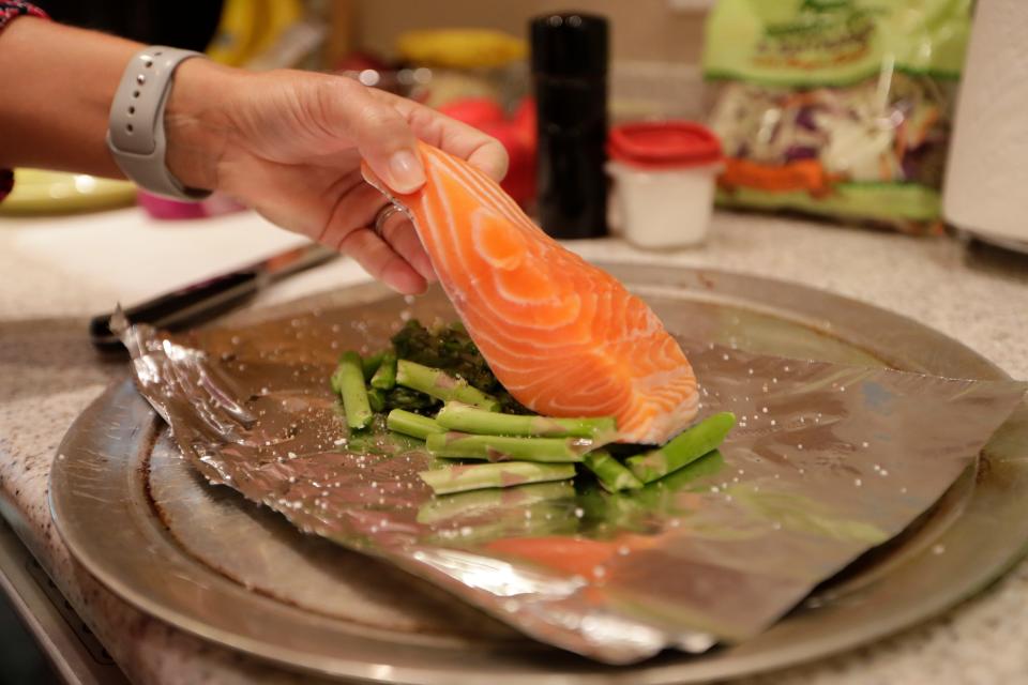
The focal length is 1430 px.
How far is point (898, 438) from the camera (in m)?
0.551
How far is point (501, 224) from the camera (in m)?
0.572
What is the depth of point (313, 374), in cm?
63.9
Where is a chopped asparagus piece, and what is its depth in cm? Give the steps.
Location: (524, 424)
Edge pixels: (436, 417), (616, 430)
Span in pixels = √((616 − 436)² + (430 − 417)²) = 180 px
Actual span ≈ 7.1 cm
Distance from the camera = focal length × actual span / span in pixels = 1430 × 7.1 / 180 = 56.4 cm
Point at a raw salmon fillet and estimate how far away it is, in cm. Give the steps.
Location: (545, 310)
Edge pixels: (365, 166), (680, 429)
Span in pixels = √((680 − 365)² + (429 − 166)²) = 410 px
Actual span ≈ 16.3 cm
Distance from the camera = focal length × actual span / span in pixels = 1430 × 16.3 / 410 = 56.9 cm
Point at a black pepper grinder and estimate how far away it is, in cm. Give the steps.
Location: (571, 122)
Edge pixels: (569, 13), (573, 238)
Span in pixels = √((573 − 569)² + (238 − 13)²) = 225 px
Actual span ≈ 12.8 cm
Distance from the camera = focal length × actual span / span in pixels = 1430 × 12.8 / 225 = 81.4 cm
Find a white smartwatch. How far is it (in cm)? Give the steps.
Location: (147, 121)
Edge pixels: (145, 48), (150, 192)
Span in pixels = √((150 − 145)² + (192 − 48)²) = 144 px
Actual span ≈ 6.7 cm
Distance from the camera = focal length × actual span / span in pixels = 1430 × 6.7 / 144 = 66.5 cm
